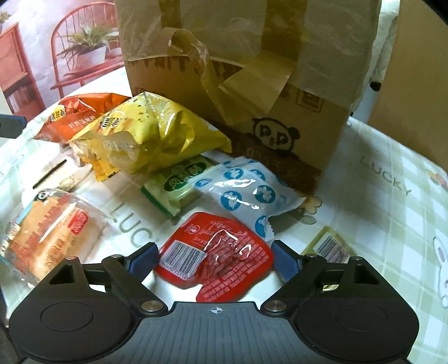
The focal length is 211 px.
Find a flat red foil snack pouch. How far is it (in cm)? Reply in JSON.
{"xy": [216, 260], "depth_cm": 14.1}
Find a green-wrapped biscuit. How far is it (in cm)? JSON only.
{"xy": [179, 182], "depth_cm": 19.1}
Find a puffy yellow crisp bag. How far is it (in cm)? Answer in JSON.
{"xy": [151, 134], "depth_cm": 13.9}
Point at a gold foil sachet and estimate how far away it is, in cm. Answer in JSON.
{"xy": [329, 246], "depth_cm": 15.7}
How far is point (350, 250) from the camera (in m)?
0.154
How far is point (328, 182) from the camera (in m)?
0.211
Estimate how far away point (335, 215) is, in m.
0.184
